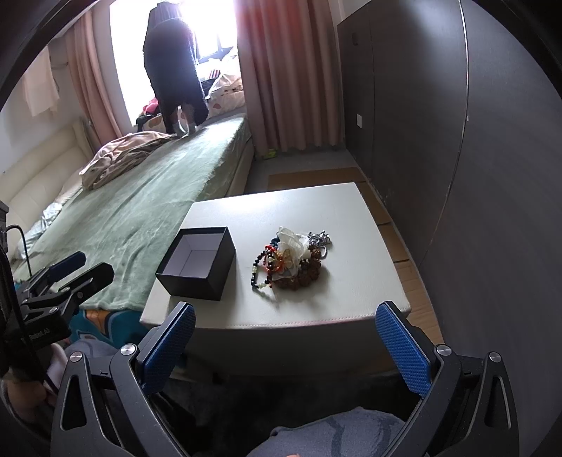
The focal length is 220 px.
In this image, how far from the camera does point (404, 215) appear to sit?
902 mm

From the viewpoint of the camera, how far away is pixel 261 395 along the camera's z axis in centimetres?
55.0

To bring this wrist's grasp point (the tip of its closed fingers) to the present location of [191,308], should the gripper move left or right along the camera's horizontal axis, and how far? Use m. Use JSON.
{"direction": "left", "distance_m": 0.050}

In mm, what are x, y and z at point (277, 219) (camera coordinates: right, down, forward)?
(-13, -48, 461)

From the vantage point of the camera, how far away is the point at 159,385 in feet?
0.204

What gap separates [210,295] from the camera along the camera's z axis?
0.321 m

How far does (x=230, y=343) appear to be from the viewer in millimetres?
336

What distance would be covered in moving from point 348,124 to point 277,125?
59.5cm

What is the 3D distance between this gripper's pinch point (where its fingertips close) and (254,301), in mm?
206

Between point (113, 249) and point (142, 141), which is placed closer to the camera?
point (113, 249)

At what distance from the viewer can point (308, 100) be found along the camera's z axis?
4.828ft

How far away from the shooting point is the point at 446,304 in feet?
1.904

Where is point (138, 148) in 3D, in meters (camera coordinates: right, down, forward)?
(-1.047, -0.672, 1.204)

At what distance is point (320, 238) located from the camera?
0.392m

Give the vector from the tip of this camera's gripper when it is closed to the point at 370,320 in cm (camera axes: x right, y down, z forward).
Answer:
(11.9, 7.2, 14.2)

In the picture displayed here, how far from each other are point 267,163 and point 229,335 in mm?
1643

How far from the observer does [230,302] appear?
32.5cm

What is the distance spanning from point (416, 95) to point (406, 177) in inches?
14.75

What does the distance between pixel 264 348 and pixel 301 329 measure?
11.0 centimetres

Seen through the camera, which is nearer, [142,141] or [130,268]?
[130,268]

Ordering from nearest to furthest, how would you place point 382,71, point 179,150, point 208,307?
point 208,307 → point 382,71 → point 179,150

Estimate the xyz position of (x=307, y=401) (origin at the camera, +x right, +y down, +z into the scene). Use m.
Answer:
(0.070, 0.480, 0.522)

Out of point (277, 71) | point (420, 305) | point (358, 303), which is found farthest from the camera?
point (277, 71)

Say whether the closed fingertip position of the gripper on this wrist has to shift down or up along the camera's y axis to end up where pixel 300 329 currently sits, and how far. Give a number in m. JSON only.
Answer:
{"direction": "down", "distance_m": 0.085}

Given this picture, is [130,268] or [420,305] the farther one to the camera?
[420,305]

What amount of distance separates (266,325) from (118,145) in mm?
1927

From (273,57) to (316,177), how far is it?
102.3cm
